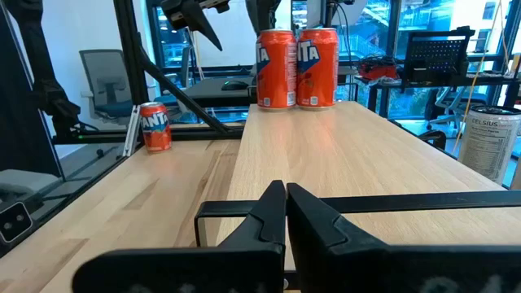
**Say the depth of the red can at (x=155, y=123). Answer in centimeters.**
67.2 centimetres

**Sanity check: how long is the red can at (x=155, y=123) really (centimeters)?**
12.9 centimetres

